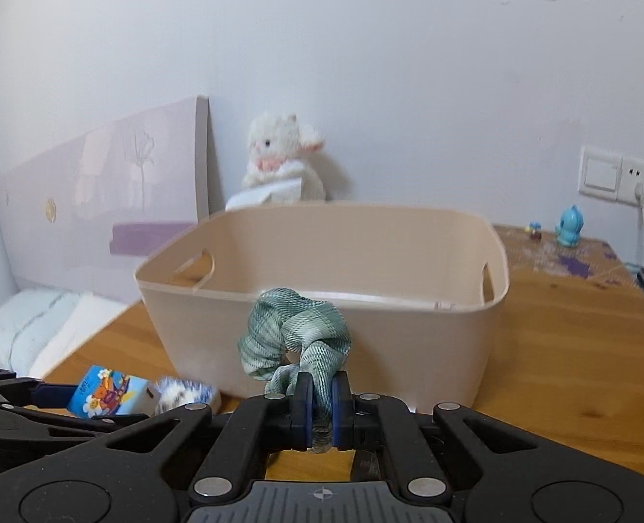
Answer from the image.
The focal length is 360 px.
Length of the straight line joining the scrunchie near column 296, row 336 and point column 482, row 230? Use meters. Just about 0.247 meters.
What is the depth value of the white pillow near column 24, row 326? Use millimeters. I'd say 964 millimeters.
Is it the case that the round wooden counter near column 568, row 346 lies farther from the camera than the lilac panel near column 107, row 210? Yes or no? no
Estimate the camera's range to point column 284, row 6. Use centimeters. Around 61.0 centimeters.
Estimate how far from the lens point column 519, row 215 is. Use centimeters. Its depth is about 62.2 centimeters.
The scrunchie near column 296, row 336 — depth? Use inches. 5.9 inches from the camera.
